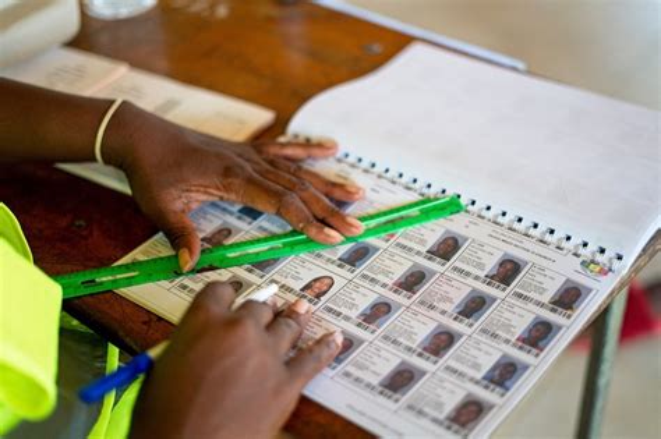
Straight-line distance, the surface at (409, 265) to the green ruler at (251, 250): 11 cm.
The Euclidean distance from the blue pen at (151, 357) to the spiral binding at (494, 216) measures 27 cm.
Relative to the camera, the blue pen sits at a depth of 80 cm.
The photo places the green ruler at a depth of 92 cm.
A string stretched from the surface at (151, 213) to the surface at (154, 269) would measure 5 cm.
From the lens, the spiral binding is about 94 cm away.
